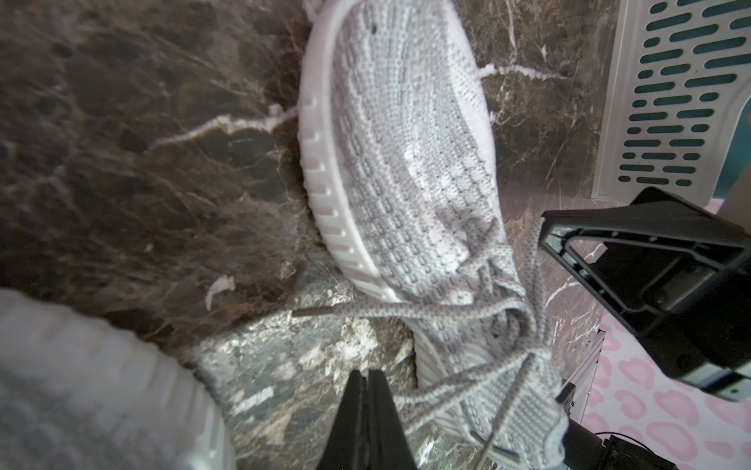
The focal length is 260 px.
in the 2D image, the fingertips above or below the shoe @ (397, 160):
Below.
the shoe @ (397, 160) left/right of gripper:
Right.
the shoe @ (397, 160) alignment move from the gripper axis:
0.4 inches to the right / 2.7 inches up.
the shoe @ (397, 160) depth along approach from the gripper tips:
1.1 inches.
